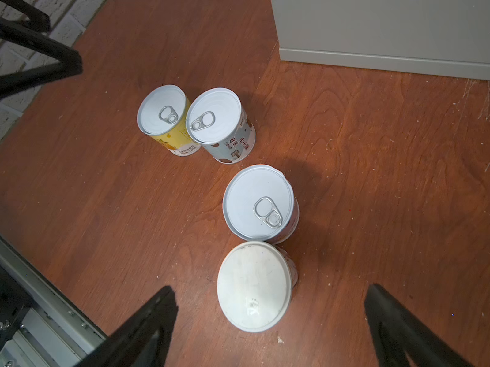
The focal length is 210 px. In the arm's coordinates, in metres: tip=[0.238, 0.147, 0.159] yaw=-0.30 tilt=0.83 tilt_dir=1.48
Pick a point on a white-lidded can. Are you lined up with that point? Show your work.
White-lidded can: at (219, 126)
Going straight down, the gripper lands at: (290, 278)
Error right in the image: about -0.082 m
Error up in the image: about 0.156 m
Image right, in the arm's axes = (cos(yaw), sin(yaw)) = (cos(-0.30), sin(-0.30)) = (0.955, -0.296)
Image up, in the arm's axes = (-sin(yaw), cos(yaw)) = (0.296, 0.955)
Move = error right * image right + error up * image up = -0.082 * (0.955, -0.296) + 0.156 * (0.296, 0.955) = (-0.032, 0.173) m
Target = tip + move = (0.238, 0.147) + (-0.032, 0.173) = (0.206, 0.320) m
Distance to move = sqrt((-0.032)^2 + 0.173^2) = 0.176 m
Lined up (within 0.02 m)? 0.176 >= 0.02, so no
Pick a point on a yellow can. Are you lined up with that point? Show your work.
Yellow can: at (164, 106)
Going straight down, the gripper lands at: (290, 278)
Error right in the image: about -0.165 m
Error up in the image: about 0.199 m
Image right, in the arm's axes = (cos(yaw), sin(yaw)) = (cos(-0.30), sin(-0.30)) = (0.955, -0.296)
Image up, in the arm's axes = (-sin(yaw), cos(yaw)) = (0.296, 0.955)
Move = error right * image right + error up * image up = -0.165 * (0.955, -0.296) + 0.199 * (0.296, 0.955) = (-0.099, 0.239) m
Target = tip + move = (0.238, 0.147) + (-0.099, 0.239) = (0.139, 0.386) m
Distance to move = sqrt((-0.099)^2 + 0.239^2) = 0.259 m
Lined up (within 0.02 m)? 0.259 >= 0.02, so no
